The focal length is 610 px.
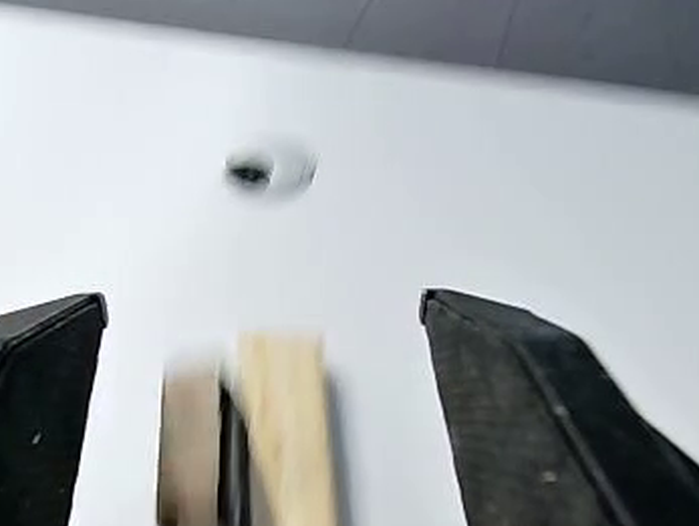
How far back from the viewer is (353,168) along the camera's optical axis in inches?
14.98

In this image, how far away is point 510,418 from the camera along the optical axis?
0.07 metres

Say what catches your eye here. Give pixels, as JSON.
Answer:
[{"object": "short crossbar stub", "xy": [244, 504]}]

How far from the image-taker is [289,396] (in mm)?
237

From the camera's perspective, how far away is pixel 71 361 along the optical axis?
0.08m

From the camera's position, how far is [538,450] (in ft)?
0.22

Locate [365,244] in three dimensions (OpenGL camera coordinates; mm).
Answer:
(8, 10, -335)

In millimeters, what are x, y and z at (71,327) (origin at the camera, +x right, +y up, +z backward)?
(-39, -9, -82)

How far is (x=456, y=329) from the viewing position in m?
0.09

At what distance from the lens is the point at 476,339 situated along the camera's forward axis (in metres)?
0.08

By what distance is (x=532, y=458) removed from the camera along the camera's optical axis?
6.8 cm
